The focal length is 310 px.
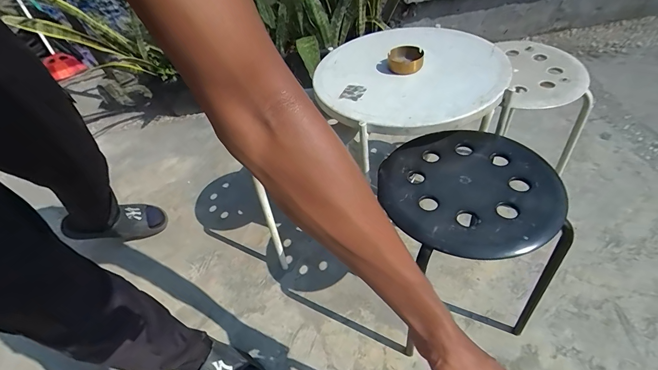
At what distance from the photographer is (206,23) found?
179 mm

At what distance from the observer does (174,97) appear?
1.627 metres

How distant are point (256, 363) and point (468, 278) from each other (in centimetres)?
61.2

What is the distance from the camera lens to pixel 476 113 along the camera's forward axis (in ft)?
1.914

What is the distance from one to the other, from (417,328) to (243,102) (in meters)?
0.244

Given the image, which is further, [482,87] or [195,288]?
[195,288]

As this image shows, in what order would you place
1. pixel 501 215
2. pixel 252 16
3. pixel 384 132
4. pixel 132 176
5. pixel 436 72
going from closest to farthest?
pixel 252 16 < pixel 501 215 < pixel 384 132 < pixel 436 72 < pixel 132 176

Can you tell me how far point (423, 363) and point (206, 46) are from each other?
0.804 metres

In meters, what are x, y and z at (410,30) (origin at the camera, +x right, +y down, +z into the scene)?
(0.203, -0.386, 0.783)

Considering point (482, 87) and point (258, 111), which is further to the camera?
point (482, 87)

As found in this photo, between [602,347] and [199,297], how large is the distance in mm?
1046

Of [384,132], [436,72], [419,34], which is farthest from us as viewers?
[419,34]

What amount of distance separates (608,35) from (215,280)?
213.9 cm

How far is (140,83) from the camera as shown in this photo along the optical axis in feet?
5.768

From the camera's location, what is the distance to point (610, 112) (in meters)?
1.192

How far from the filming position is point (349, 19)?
1406 millimetres

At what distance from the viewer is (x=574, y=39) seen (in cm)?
166.6

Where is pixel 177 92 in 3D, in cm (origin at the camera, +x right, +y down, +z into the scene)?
(-76.7, -46.9, 158.6)

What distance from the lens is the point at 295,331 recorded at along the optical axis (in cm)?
84.8

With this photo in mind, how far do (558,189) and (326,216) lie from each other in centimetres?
45.3

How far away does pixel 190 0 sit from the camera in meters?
0.173

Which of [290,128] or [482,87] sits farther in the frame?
[482,87]

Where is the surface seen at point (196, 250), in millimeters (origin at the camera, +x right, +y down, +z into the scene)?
(-456, 227, 1080)
